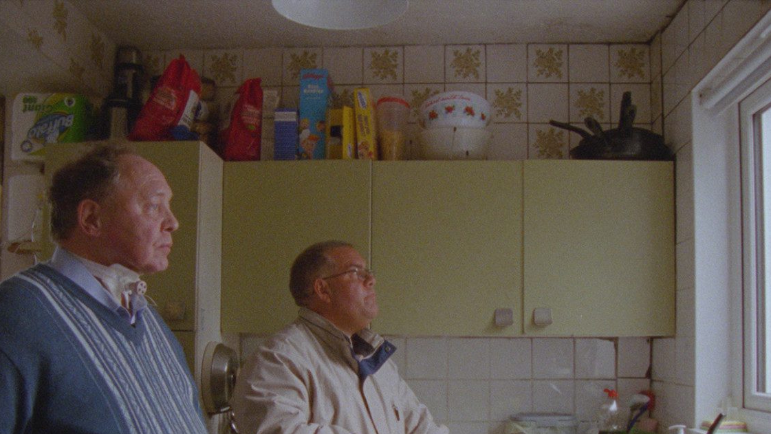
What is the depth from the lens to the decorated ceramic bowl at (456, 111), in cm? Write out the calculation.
Opposite edges: (420, 109), (491, 110)
Physical span across the view ≈ 25.7 cm
Apparent span = √((491 − 420)² + (110 − 109)²) = 71 px
Focal length ≈ 660 px
Depth = focal length × physical span / apparent span = 660 × 25.7 / 71 = 238.9 cm
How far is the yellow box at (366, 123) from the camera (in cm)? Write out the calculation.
Opposite edges: (363, 87), (367, 159)
Physical span across the view ≈ 26.3 cm
Apparent span = √((367 − 363)² + (159 − 87)²) = 72 px
Depth = focal length × physical span / apparent span = 660 × 26.3 / 72 = 241.1 cm
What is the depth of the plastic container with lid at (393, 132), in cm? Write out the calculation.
Opposite edges: (393, 96), (393, 160)
Physical span across the view ≈ 23.9 cm
Apparent span = 160 − 96 = 64 px
Depth = focal length × physical span / apparent span = 660 × 23.9 / 64 = 246.5 cm
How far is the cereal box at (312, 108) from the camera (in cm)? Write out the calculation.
Opposite edges: (315, 68), (313, 159)
Physical span across the view ≈ 33.6 cm
Apparent span = √((315 − 313)² + (159 − 68)²) = 91 px
Depth = focal length × physical span / apparent span = 660 × 33.6 / 91 = 243.7 cm
